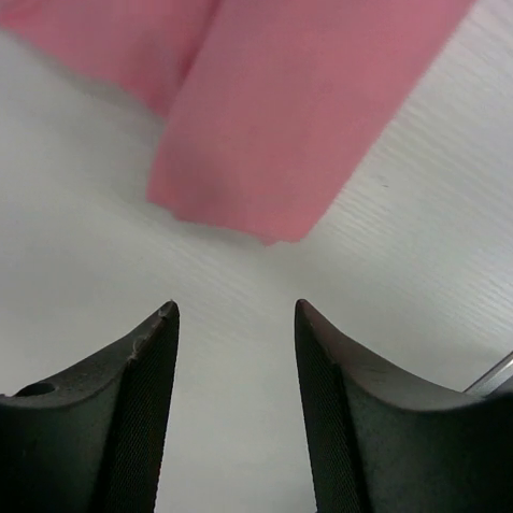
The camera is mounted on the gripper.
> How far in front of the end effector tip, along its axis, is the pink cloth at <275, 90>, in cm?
7.1
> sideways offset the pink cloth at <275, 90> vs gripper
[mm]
17 right
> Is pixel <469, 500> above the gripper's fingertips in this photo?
no
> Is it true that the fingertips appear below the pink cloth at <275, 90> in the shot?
yes
